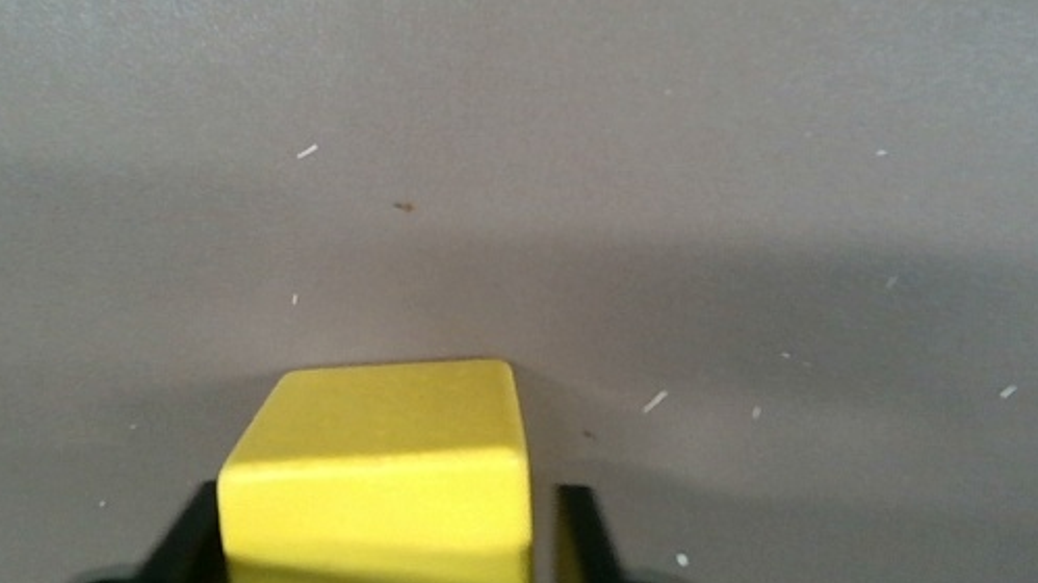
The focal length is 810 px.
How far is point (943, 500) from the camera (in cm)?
17.3
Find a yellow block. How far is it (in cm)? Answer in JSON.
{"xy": [375, 488], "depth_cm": 12.6}
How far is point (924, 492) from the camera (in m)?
0.17
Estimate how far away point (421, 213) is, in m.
0.17
